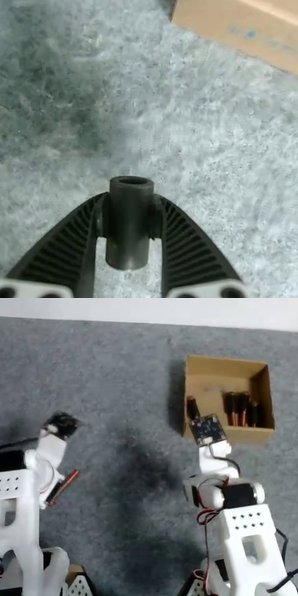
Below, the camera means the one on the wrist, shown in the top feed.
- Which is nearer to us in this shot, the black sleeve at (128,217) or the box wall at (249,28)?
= black sleeve
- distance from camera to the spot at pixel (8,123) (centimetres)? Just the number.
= 17.8
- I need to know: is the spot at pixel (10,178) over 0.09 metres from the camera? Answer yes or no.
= yes
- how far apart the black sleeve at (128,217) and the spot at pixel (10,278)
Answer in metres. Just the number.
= 0.050
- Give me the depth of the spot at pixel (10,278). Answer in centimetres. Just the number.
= 7.5
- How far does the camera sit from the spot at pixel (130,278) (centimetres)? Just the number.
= 18.1
